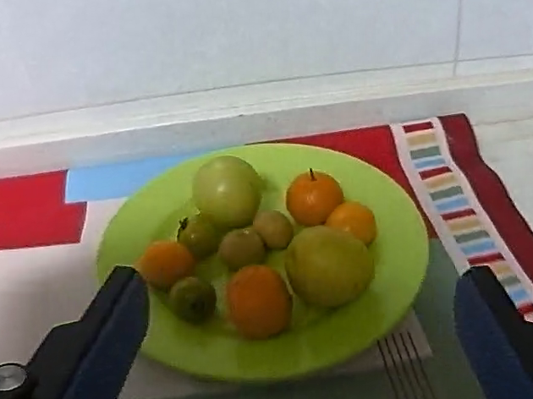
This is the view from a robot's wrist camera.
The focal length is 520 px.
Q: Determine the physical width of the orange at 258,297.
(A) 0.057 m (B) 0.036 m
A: (B) 0.036 m
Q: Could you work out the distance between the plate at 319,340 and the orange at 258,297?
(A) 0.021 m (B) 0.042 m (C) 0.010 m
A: (B) 0.042 m
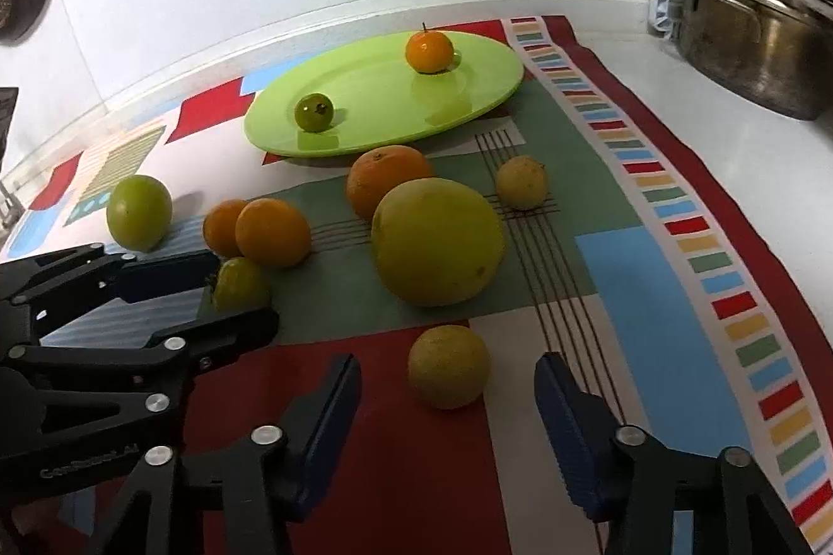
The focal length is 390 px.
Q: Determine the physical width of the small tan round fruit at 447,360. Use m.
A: 0.026 m
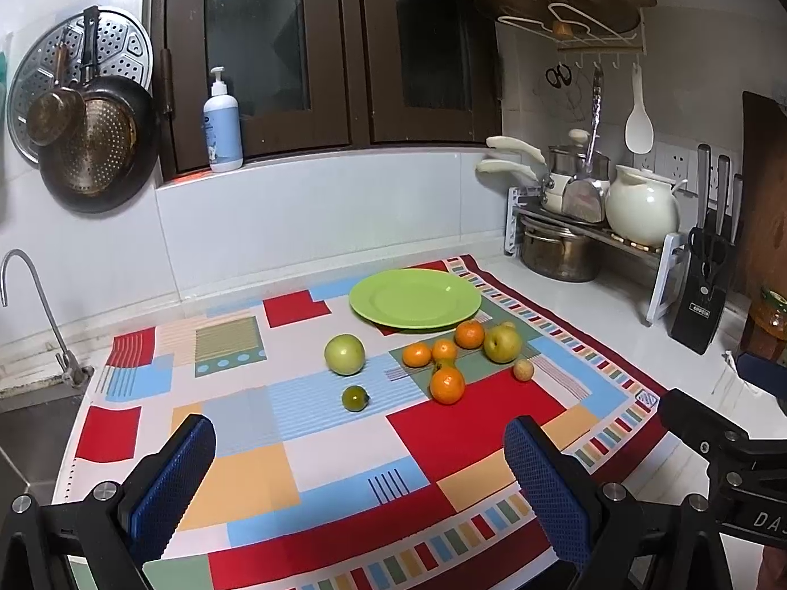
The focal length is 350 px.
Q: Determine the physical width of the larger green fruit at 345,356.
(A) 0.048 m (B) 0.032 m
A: (A) 0.048 m
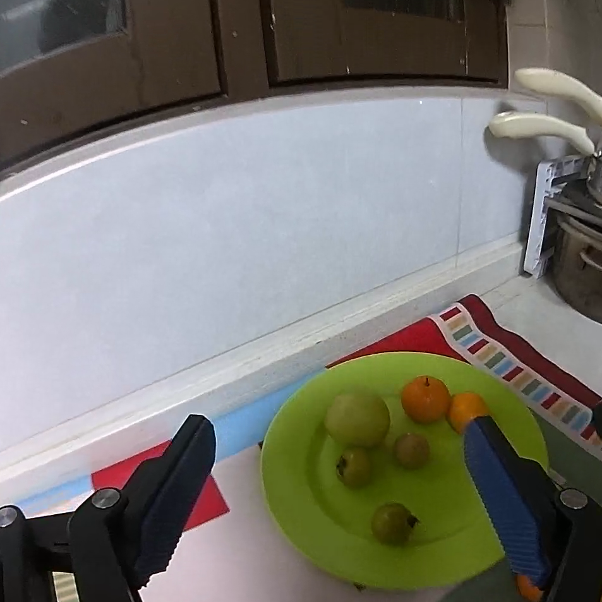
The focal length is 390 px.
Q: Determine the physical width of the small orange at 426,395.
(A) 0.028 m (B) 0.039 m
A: (B) 0.039 m
